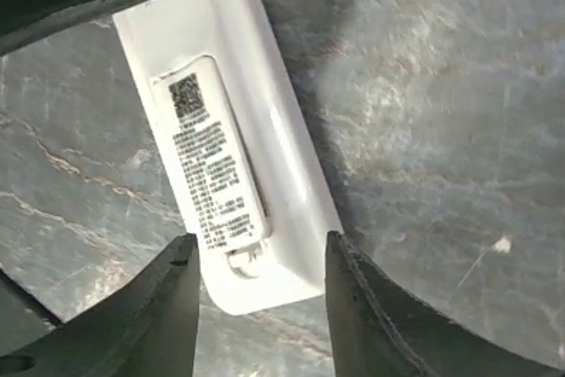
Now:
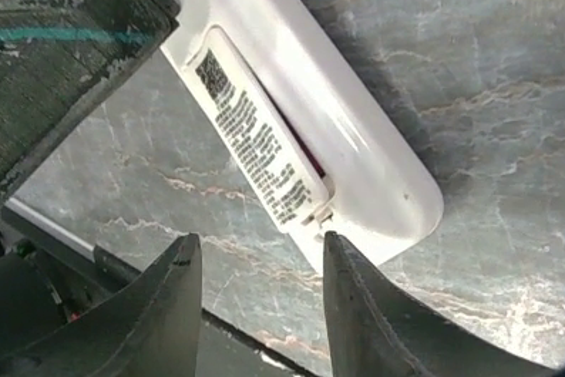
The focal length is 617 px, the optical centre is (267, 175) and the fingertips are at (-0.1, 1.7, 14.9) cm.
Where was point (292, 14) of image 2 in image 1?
[273, 61]
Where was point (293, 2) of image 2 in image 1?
[275, 49]
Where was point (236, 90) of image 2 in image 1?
[209, 118]
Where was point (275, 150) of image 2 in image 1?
[230, 181]
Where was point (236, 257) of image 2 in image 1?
[96, 251]
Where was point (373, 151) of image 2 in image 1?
[311, 203]
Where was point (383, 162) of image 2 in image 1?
[316, 215]
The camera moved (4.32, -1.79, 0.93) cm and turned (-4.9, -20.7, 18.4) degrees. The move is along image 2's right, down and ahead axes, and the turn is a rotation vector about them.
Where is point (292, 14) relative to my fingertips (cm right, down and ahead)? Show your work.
Match in image 1: (273, 61)
Lens distortion: small
With the camera's turn undone = (273, 61) rotated by (4.9, 20.7, -18.4) degrees = (455, -36)
Shift in x = 455 − 292 = 163 px
Pixels from centre = 455 − 267 = 188 px
Depth = (focal length × move right − pixels from centre × move ahead) / shift = (617 × 4.32 − 188 × 0.93) / 163 = (2665.44 − 174.84) / 163 = 2490.6 / 163 = 15.3 cm
Right of the camera = (x − centre x) × depth / focal length = (292 − 267) × 15.3 / 617 = 0.6 cm
Down from the camera = (y − centre y) × depth / focal length = (14 − 175) × 15.3 / 617 = -4.0 cm
From the fingertips = (right, down, depth) − fingertips = (0.6, -4.0, 15.3) − (-0.1, 1.7, 14.9) = (0.7, -5.7, 0.4) cm
Would the fingertips close on that exact spot? no
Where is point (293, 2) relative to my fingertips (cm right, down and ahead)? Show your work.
Match in image 1: (275, 49)
Lens distortion: small
With the camera's turn undone = (275, 49) rotated by (4.9, 20.7, -18.4) degrees = (454, -50)
Shift in x = 454 − 293 = 161 px
Pixels from centre = 454 − 267 = 187 px
Depth = (focal length × move right − pixels from centre × move ahead) / shift = (617 × 4.32 − 187 × 0.93) / 161 = (2665.44 − 173.91) / 161 = 2491.53 / 161 = 15.5 cm
Right of the camera = (x − centre x) × depth / focal length = (293 − 267) × 15.5 / 617 = 0.7 cm
Down from the camera = (y − centre y) × depth / focal length = (2 − 175) × 15.5 / 617 = -4.3 cm
From the fingertips = (right, down, depth) − fingertips = (0.7, -4.3, 15.5) − (-0.1, 1.7, 14.9) = (0.8, -6.0, 0.6) cm
Would the fingertips close on that exact spot? no
